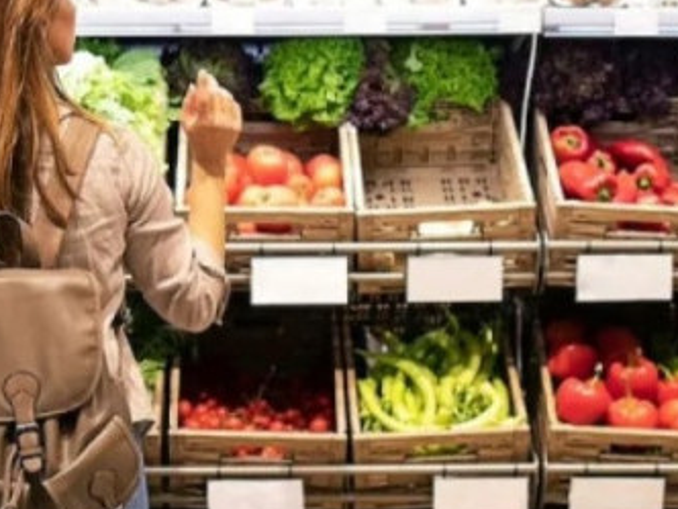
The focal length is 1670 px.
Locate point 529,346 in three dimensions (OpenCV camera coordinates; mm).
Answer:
(458, 222, 4070)

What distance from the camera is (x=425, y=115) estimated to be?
12.7ft

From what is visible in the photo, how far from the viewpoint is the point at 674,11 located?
3.64 m

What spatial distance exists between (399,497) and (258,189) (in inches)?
29.2

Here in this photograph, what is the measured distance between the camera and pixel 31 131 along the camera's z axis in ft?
7.94

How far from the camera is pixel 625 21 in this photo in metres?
3.61

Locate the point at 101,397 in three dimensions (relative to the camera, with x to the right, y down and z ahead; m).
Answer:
(-0.36, 0.22, 2.51)

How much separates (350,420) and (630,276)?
675 mm

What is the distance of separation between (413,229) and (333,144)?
50 centimetres

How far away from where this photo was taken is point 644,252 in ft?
11.8

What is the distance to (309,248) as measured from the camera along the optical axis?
11.6ft

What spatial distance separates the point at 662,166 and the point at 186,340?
1.18 metres

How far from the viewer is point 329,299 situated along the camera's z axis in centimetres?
352

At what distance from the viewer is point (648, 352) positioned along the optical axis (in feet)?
13.2

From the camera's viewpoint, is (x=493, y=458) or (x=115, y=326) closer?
(x=115, y=326)

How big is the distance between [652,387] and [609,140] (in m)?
0.61

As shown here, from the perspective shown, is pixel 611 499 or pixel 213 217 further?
pixel 611 499

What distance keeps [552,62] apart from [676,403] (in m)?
0.82

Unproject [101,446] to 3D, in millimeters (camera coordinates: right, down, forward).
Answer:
(-356, 288, 2478)

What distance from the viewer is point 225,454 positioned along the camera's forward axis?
3.59 meters

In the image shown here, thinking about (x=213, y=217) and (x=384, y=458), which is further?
(x=384, y=458)
